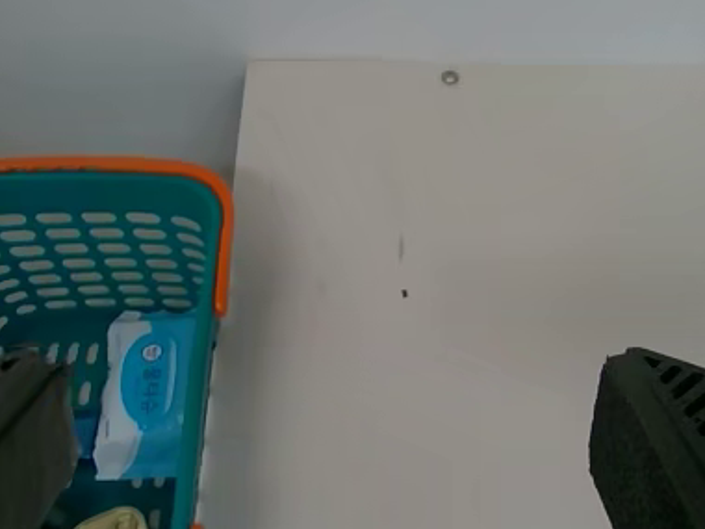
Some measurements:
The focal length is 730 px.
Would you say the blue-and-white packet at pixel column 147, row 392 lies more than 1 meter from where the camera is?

No

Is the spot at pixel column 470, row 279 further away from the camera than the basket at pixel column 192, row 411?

Yes

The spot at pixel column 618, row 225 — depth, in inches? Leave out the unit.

20.9

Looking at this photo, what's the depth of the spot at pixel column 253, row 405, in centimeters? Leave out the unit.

46.7

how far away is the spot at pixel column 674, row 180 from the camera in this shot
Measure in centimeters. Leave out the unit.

54.9

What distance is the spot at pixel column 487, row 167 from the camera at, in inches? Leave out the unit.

22.0

